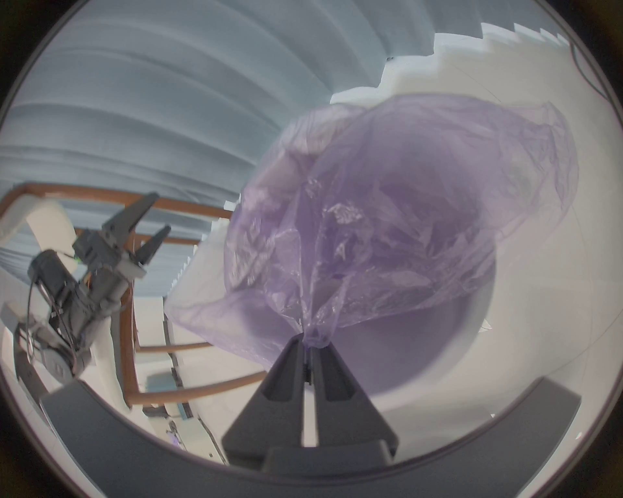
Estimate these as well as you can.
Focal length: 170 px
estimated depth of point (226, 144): 37.1 centimeters
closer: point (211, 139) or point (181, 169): Point (211, 139)
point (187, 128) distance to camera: 28.7 centimeters
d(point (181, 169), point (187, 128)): 17.3 centimeters
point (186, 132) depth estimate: 29.3 centimeters
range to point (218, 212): 35.1 centimeters
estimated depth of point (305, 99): 33.1 centimeters
